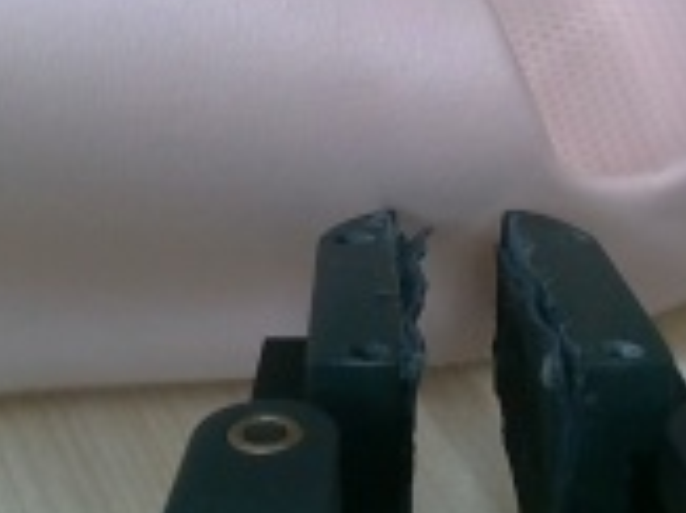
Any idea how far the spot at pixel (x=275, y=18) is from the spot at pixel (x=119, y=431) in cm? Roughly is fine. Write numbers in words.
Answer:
seven centimetres
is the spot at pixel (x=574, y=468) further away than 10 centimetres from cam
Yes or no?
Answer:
no
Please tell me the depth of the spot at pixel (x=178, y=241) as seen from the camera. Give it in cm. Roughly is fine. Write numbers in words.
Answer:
ten centimetres
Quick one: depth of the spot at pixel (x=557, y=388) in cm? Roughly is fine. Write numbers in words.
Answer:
eight centimetres
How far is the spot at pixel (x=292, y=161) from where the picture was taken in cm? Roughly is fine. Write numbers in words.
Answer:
ten centimetres
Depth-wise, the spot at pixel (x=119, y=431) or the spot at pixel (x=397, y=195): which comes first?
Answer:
the spot at pixel (x=397, y=195)
